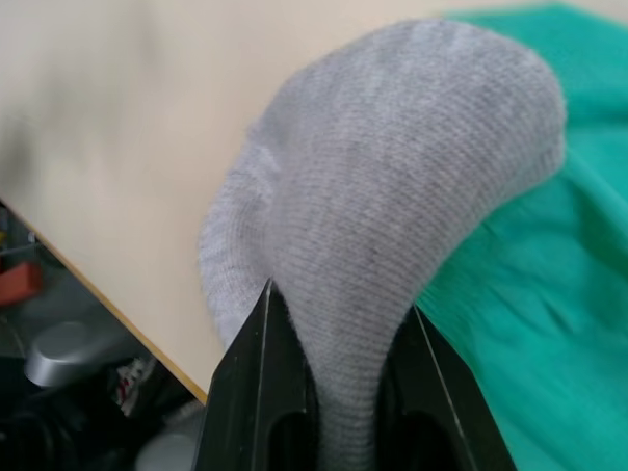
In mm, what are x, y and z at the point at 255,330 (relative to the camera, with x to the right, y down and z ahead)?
(-9, 15, 65)

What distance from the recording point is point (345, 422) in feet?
0.202

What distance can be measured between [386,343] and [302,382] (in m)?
0.014

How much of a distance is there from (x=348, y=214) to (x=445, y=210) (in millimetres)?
14

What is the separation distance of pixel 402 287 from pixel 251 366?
0.083 feet

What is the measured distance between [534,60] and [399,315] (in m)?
0.045

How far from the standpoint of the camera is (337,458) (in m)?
0.062

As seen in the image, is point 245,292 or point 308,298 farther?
point 245,292

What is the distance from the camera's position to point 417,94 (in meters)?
0.066

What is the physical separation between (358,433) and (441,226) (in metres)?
0.033

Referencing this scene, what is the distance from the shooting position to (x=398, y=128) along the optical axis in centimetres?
6.4

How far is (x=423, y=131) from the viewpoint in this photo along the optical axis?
0.204 ft

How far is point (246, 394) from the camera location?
0.189 ft

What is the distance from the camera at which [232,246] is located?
0.118 meters

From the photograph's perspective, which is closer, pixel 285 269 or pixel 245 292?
pixel 285 269

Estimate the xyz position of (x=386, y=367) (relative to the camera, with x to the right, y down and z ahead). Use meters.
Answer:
(0.011, 0.020, 0.061)

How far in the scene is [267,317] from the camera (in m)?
0.066

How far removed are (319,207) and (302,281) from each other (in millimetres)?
12

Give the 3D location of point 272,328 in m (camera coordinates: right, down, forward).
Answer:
(-0.006, 0.015, 0.065)

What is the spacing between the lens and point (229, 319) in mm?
104
